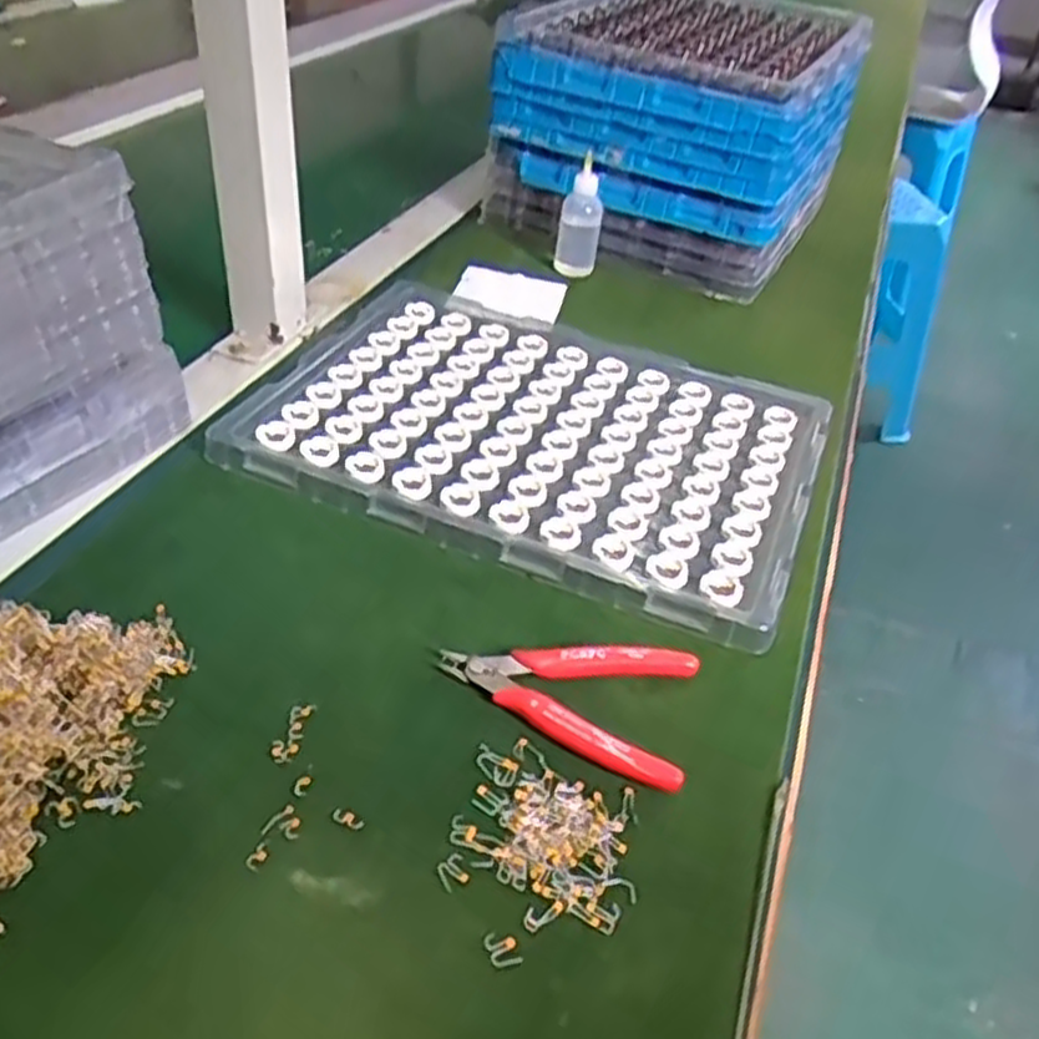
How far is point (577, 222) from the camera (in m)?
0.79
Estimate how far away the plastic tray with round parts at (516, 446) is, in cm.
61.1
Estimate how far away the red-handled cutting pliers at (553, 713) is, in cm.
45.2
